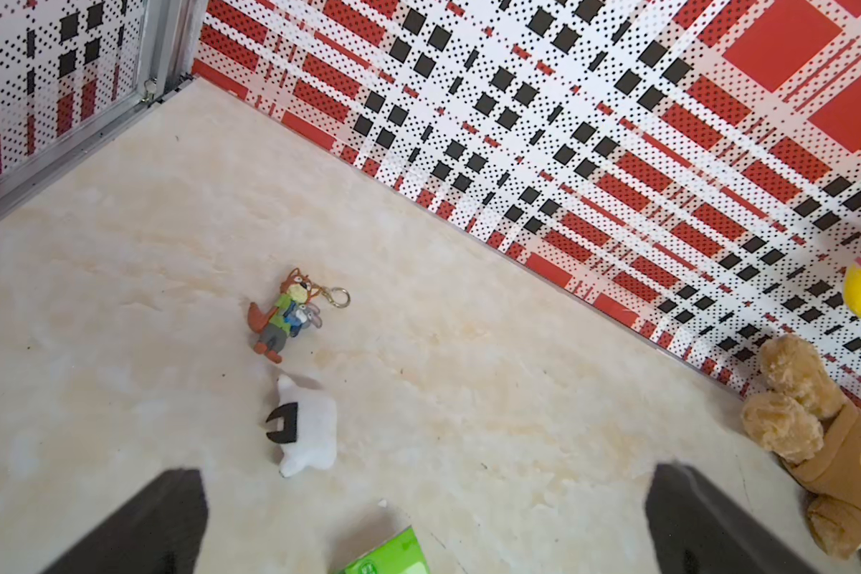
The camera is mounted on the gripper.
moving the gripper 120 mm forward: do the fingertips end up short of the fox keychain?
yes
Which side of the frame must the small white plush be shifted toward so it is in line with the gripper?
right
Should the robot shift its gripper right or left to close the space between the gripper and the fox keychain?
left
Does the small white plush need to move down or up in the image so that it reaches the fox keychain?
up
